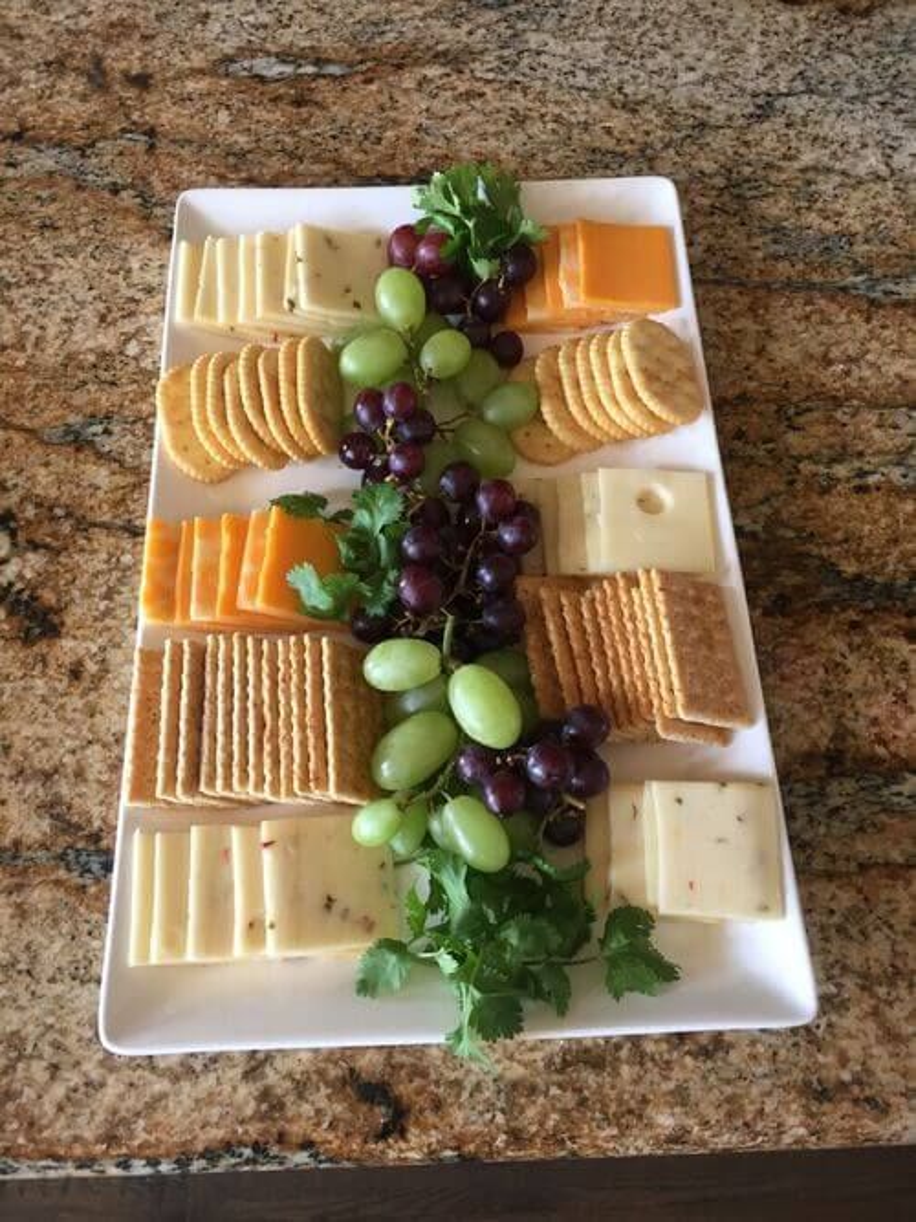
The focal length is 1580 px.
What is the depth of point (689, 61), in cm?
76.0
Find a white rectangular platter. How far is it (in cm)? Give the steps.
Position in the image: (327, 984)
Edge pixels: (407, 193), (436, 1036)
Span in pixels = √((436 - 407)² + (1036 - 193)²) = 843 px
Physical span ≈ 28.8 cm
Distance = focal length × physical span / span in pixels = 1580 × 28.8 / 843 = 54.0 cm
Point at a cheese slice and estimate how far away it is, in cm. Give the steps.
Position in the image: (325, 887)
Edge pixels: (288, 819), (358, 949)
Span in pixels = √((358 - 288)² + (949 - 819)²) = 148 px
Physical span ≈ 5.0 cm
Distance = focal length × physical span / span in pixels = 1580 × 5.0 / 148 = 53.4 cm
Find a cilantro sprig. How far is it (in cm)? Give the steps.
Position in the image: (510, 944)
Edge pixels: (363, 955), (653, 944)
Span in pixels = √((653 - 363)² + (955 - 944)²) = 290 px
Physical span ≈ 9.6 cm
Distance = focal length × physical span / span in pixels = 1580 × 9.6 / 290 = 52.3 cm
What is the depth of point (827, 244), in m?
0.70
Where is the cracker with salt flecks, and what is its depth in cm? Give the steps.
Position in the image: (348, 722)
Edge pixels: (338, 638), (356, 801)
Span in pixels = √((356 - 338)² + (801 - 638)²) = 164 px
Physical span ≈ 5.8 cm
Distance = focal length × physical span / span in pixels = 1580 × 5.8 / 164 = 55.9 cm
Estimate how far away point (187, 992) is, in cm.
53.9
